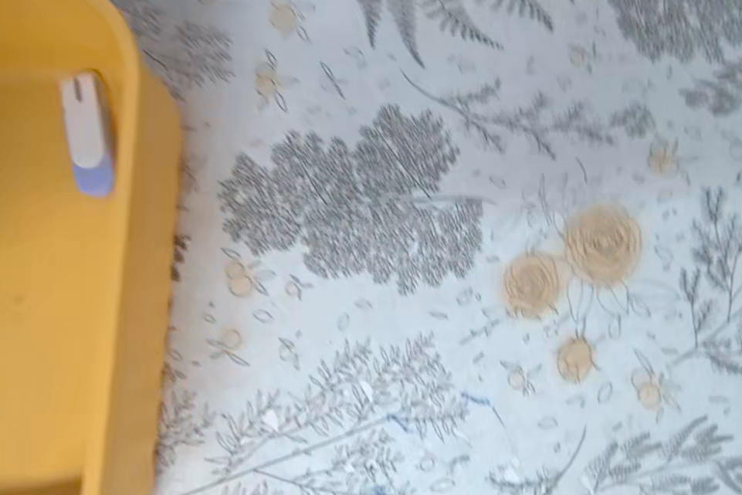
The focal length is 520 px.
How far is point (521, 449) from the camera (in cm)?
24.3
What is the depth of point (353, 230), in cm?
25.8
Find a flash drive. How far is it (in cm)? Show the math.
Position in the image: (83, 94)
Endpoints: (81, 73), (96, 196)
Apparent span = sqrt((96 - 81)**2 + (196 - 73)**2) = 124 px
Physical span ~ 5.8 cm
Depth = focal length * physical span / apparent span = 520 * 5.8 / 124 = 24.3 cm
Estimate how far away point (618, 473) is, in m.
0.243
